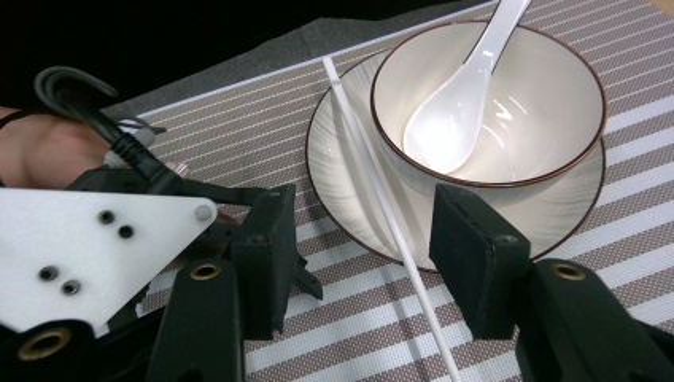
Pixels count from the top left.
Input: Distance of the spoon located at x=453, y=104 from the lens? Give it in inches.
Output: 8.5
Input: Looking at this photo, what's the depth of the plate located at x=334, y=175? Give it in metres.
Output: 0.234
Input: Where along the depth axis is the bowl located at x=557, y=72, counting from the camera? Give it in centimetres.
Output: 19.2
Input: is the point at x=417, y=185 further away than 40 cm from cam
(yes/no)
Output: No
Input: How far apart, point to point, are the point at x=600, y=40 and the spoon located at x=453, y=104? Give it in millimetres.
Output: 170
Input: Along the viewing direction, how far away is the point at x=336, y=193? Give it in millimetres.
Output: 225
